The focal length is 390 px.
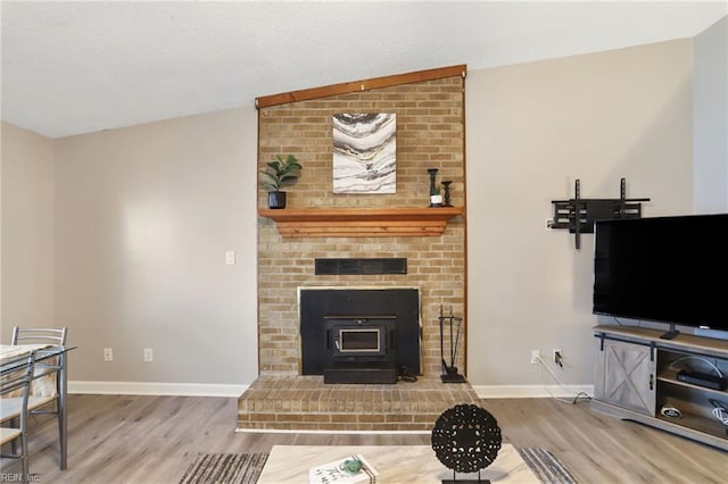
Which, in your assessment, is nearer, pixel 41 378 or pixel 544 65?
pixel 41 378

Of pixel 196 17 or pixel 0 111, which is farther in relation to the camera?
pixel 0 111

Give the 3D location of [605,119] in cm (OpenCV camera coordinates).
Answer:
(209, -106, 337)

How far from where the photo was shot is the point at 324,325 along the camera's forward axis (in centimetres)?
325

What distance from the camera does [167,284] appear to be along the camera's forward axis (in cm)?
347

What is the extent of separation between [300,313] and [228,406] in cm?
96

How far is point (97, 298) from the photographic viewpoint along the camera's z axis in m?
3.49

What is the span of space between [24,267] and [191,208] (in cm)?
140

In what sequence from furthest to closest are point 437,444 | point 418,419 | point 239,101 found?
1. point 239,101
2. point 418,419
3. point 437,444

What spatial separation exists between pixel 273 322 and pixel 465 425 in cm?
219

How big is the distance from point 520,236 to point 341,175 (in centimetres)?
165

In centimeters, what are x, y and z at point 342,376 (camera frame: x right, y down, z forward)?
(-17, 109, 316)

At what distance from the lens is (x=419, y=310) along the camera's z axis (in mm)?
3373

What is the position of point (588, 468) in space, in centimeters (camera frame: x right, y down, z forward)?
(133, 134, 230)

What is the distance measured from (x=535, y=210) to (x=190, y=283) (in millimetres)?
3102

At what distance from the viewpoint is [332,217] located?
3270 mm

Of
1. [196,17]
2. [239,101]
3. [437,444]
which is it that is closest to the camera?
[437,444]

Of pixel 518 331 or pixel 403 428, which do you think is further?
pixel 518 331

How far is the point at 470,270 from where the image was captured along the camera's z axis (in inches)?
134

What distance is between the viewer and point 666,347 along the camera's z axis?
2.72 metres

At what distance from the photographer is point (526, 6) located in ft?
8.37

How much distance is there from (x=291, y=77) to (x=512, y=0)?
1.66 metres

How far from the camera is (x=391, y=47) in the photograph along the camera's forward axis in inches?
112
